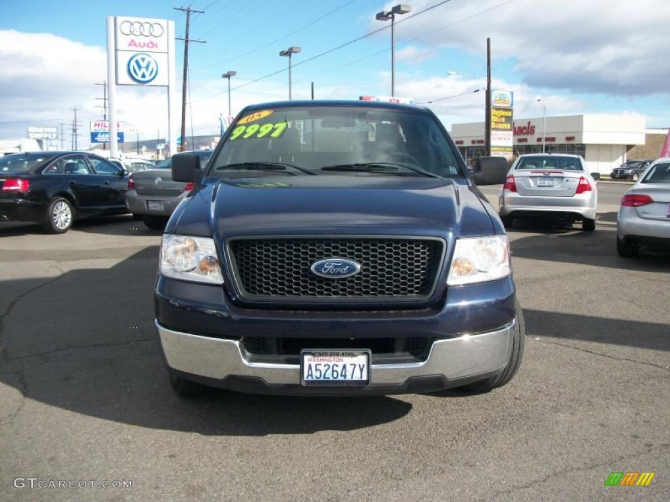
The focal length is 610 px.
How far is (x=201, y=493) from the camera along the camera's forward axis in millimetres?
2706

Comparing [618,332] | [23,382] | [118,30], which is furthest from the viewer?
[118,30]

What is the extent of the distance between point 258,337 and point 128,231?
10459 mm

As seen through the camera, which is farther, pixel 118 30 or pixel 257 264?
pixel 118 30

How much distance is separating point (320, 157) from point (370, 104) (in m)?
0.82

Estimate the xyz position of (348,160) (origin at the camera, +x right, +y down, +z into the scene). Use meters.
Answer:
(0.10, -0.64, 4.29)

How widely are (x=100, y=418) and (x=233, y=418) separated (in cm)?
76

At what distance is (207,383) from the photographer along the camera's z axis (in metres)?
3.06

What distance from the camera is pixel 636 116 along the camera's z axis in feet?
217

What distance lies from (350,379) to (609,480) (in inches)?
50.0

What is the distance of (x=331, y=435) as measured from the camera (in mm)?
3262

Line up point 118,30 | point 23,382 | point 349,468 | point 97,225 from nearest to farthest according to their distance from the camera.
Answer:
point 349,468 < point 23,382 < point 97,225 < point 118,30

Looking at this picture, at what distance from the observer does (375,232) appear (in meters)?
2.97

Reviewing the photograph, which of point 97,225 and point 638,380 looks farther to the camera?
point 97,225

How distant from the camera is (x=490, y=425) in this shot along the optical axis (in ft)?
11.1

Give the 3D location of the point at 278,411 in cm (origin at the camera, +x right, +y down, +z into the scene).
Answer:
(-33, 94, 356)

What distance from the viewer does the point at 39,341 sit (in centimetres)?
495

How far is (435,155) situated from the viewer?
446 cm

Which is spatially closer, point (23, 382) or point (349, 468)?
point (349, 468)

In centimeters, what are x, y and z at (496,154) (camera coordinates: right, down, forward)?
(1146, -687, 4327)

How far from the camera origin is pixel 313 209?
10.3ft

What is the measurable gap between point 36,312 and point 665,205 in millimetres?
7599

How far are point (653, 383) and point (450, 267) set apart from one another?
197 cm
